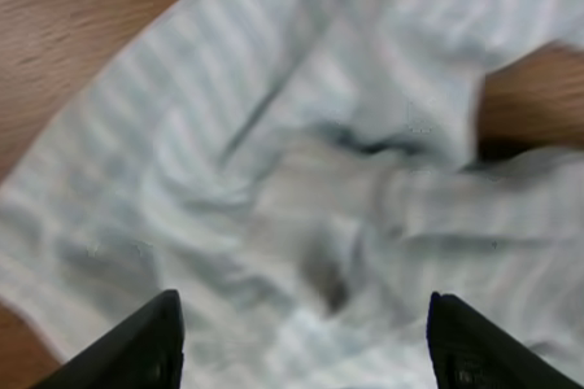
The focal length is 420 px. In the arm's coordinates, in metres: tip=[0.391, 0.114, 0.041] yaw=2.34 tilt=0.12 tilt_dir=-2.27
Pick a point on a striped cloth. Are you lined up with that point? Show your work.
Striped cloth: at (335, 43)
Going straight down, the gripper lands at: (317, 218)
Offset right in the picture ≈ 0.005 m
Offset up in the picture ≈ 0.056 m
Picture right, in the arm's axes = (cos(yaw), sin(yaw)) = (cos(2.34), sin(2.34)) = (-0.696, 0.718)
Picture up, in the arm's axes = (-sin(yaw), cos(yaw)) = (-0.718, -0.696)
Move = offset right × picture right + offset up × picture up = 0.005 × (-0.696, 0.718) + 0.056 × (-0.718, -0.696) = (-0.044, -0.035) m
Target = tip + move = (0.391, 0.114) + (-0.044, -0.035) = (0.347, 0.079) m
Length of the move = √((-0.044)² + (-0.035)²) = 0.056 m
Lined up (within 0.02 m)? 0.056 ≥ 0.02, so no
